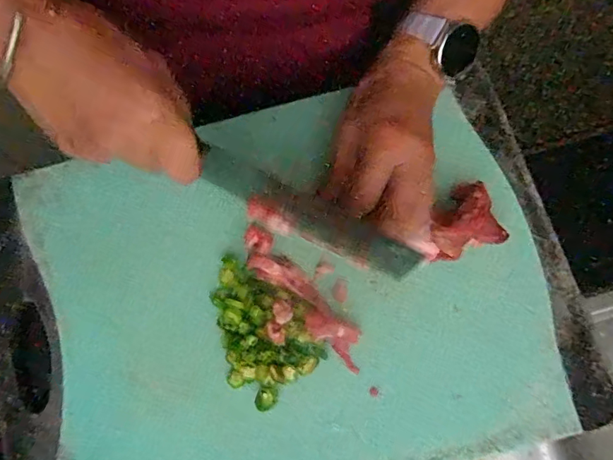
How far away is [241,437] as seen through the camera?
0.343 m

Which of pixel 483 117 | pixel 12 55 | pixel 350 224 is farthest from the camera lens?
pixel 483 117

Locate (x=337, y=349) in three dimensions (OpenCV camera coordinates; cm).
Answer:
(2.2, 8.8, 35.4)

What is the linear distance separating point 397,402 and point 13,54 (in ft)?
1.057

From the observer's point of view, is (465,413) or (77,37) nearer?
(77,37)

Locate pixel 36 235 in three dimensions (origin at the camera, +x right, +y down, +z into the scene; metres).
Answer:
(-0.220, 0.004, 0.385)

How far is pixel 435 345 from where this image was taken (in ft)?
1.180

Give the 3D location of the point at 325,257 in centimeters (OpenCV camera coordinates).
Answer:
(1.5, 2.1, 37.5)

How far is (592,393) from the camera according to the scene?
0.339m

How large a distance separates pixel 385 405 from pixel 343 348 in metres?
0.049

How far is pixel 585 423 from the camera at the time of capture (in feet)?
1.093

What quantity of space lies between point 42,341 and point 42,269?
0.056m

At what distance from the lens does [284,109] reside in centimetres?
40.3

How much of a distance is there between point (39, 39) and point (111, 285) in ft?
0.652

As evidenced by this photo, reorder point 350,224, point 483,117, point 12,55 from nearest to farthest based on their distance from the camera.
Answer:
point 12,55 < point 350,224 < point 483,117

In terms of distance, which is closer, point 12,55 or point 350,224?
point 12,55

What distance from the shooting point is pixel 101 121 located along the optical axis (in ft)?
0.867

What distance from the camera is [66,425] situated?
352mm

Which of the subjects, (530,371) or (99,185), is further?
(99,185)

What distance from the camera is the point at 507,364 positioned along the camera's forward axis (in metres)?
0.349

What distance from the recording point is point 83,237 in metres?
0.385

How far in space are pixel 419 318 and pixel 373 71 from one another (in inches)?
7.39

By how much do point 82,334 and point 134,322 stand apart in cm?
4.0
